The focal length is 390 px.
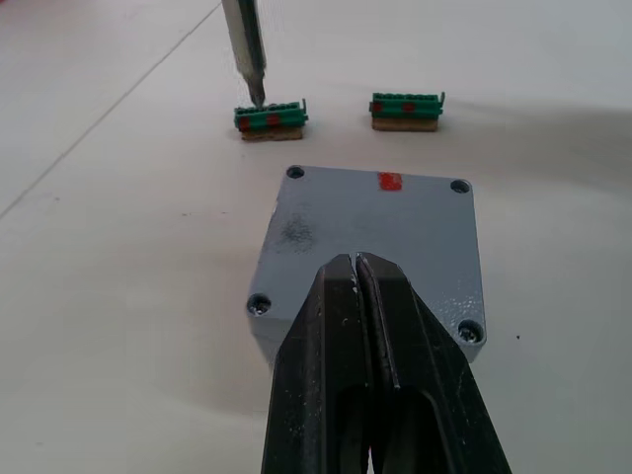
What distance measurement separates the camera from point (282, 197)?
0.15 m

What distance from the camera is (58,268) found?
0.19 metres

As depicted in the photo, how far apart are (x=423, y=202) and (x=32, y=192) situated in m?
0.22

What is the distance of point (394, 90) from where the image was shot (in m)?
0.28

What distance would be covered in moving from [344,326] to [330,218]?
7.8cm

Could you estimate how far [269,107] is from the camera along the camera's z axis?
9.82 inches

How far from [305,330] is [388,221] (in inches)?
3.11

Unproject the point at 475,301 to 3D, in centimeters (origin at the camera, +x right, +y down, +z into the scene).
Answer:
(4.9, 2.0, 11.8)

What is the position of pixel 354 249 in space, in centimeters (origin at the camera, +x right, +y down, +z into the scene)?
(1.3, 0.5, 13.0)

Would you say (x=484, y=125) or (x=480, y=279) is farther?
(x=484, y=125)

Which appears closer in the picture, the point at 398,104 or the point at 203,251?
the point at 203,251

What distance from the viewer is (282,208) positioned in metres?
0.14

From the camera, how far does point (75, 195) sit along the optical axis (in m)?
0.23

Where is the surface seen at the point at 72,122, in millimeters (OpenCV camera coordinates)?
(-168, -77, 265)

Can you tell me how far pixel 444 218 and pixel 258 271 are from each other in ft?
0.22

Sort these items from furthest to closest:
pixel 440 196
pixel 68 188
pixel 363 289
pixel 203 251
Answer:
pixel 68 188 → pixel 203 251 → pixel 440 196 → pixel 363 289

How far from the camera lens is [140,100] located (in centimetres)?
28.0

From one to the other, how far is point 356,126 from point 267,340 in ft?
0.57

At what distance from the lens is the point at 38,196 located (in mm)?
224

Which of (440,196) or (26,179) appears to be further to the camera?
(26,179)

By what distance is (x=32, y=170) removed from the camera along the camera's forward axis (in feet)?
0.78

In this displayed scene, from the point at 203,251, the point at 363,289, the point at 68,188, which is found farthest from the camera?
the point at 68,188
